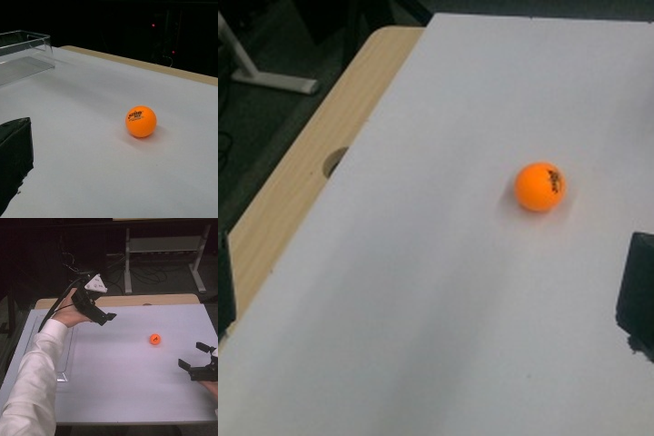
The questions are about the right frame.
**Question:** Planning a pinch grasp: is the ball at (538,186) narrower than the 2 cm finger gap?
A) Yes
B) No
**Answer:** B) No

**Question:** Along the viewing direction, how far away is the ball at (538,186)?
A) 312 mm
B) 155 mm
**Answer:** A) 312 mm

